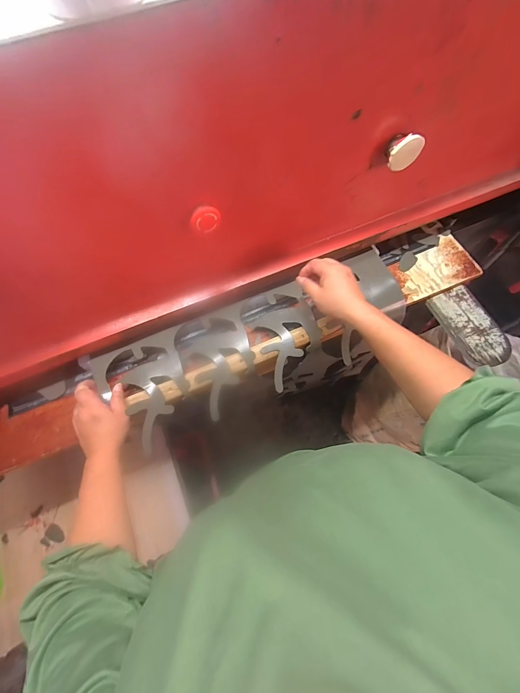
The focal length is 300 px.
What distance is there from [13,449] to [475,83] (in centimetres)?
89.1

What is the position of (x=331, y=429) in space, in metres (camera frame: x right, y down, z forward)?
(0.333, 0.387, 1.413)

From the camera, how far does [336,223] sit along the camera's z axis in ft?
1.73

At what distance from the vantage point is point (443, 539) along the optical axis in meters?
0.21

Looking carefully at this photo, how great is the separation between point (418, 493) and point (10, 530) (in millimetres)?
890

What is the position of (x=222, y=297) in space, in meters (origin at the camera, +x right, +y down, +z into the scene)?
(-0.066, -0.085, 0.527)

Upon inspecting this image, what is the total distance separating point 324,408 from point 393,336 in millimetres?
1061

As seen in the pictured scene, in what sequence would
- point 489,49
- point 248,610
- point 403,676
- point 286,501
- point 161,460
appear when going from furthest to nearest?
point 161,460
point 489,49
point 286,501
point 248,610
point 403,676

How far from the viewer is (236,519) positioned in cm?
28.1

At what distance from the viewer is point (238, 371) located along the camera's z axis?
536mm

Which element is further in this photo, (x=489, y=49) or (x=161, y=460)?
(x=161, y=460)

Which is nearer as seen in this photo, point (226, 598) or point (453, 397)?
point (226, 598)

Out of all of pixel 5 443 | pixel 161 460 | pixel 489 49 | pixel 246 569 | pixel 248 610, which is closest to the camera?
pixel 248 610

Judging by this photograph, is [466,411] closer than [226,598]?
No

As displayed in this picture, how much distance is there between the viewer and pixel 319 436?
1428 mm

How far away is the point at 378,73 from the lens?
34.7cm

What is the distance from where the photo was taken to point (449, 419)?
0.34 metres

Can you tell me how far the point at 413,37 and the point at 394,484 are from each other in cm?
45.6

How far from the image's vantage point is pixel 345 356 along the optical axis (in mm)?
551

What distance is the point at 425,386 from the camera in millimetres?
391

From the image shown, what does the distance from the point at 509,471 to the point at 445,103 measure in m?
0.47

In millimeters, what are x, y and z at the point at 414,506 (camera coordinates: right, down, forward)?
(120, 125, 237)

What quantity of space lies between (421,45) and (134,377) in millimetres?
602
